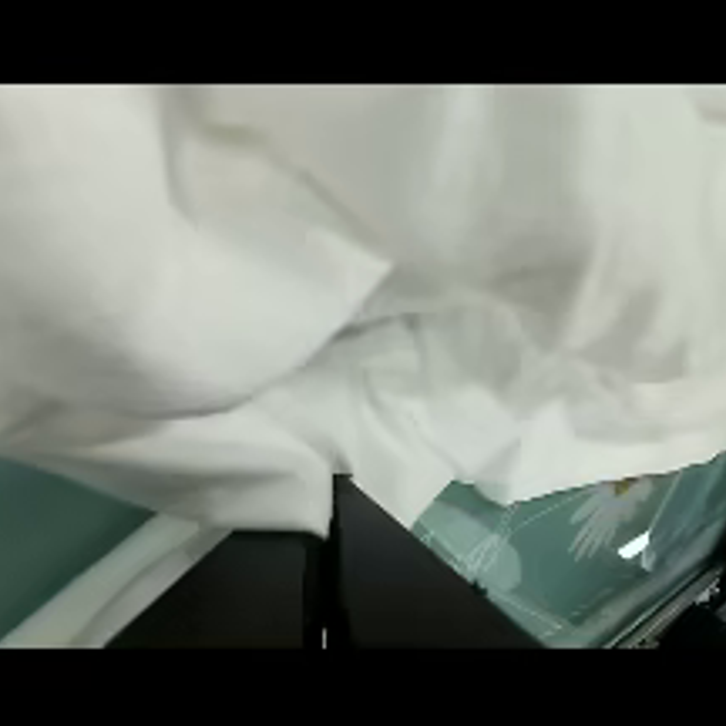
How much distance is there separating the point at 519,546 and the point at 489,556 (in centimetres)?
2.7

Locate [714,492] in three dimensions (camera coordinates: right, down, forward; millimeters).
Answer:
(258, 95, 601)

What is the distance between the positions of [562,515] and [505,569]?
1.77 inches

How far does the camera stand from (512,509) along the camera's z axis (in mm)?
355

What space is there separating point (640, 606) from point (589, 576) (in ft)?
0.490

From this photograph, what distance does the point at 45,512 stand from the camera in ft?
0.558

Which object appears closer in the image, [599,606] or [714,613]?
[599,606]

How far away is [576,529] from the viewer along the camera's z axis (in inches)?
16.85

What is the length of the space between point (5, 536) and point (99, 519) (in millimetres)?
22

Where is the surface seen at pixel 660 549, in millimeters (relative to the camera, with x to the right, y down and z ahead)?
(207, 130, 568)

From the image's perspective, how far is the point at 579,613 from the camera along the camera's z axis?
0.495 meters

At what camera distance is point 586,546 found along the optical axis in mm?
451

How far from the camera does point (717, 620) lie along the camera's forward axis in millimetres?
690

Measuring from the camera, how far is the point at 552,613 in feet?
1.507

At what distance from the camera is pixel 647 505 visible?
0.497 meters

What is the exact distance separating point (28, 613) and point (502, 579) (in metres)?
0.253

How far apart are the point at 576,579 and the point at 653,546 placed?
11.4 cm

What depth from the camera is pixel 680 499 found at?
544 millimetres

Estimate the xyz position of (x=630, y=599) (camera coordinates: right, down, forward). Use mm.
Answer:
(187, 166, 570)
